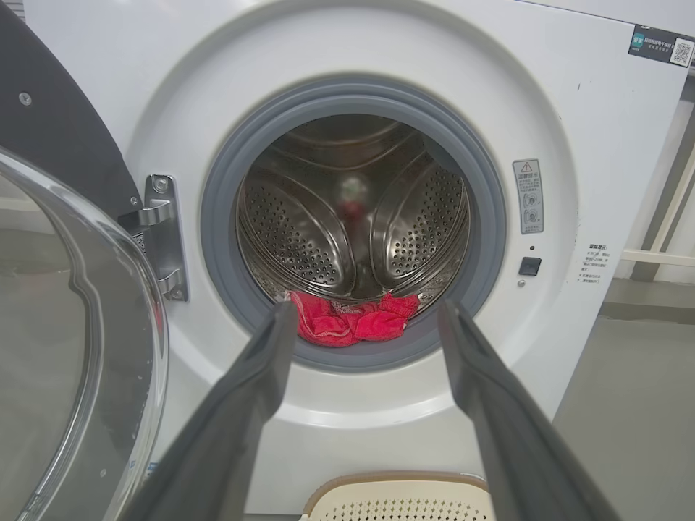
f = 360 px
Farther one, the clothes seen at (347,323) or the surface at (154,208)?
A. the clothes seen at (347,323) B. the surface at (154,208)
A
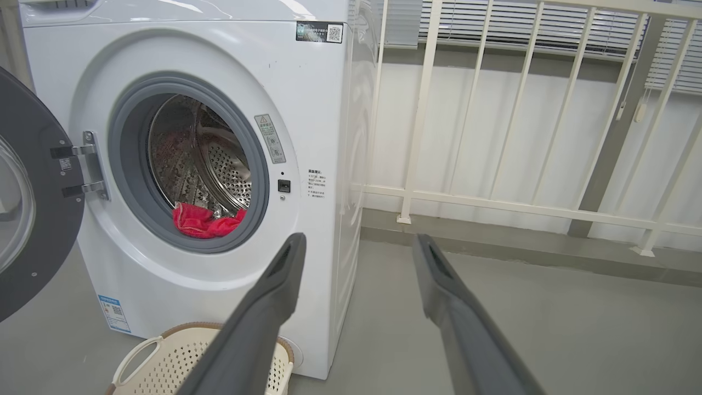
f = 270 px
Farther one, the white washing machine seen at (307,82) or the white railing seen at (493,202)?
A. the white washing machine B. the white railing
B
